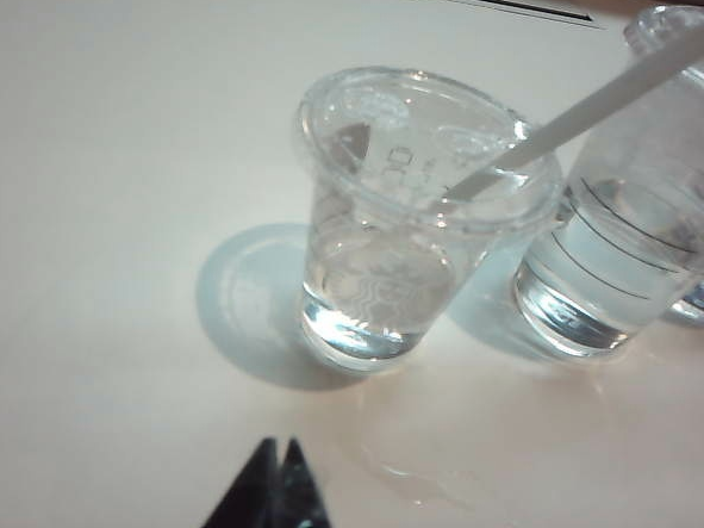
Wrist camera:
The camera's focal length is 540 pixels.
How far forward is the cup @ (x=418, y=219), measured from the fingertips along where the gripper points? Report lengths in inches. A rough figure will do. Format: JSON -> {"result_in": 3}
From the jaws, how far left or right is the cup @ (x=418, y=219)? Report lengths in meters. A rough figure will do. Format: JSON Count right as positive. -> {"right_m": 0.03}
